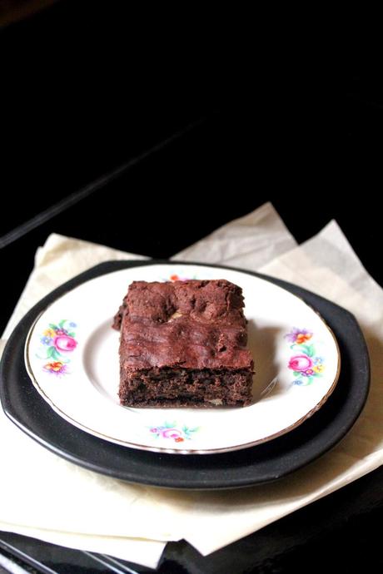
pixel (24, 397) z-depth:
25.9 inches
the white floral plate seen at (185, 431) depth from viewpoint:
25.1 inches
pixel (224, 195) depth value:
34.0 inches
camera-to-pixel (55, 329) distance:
27.5 inches
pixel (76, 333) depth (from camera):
27.7 inches
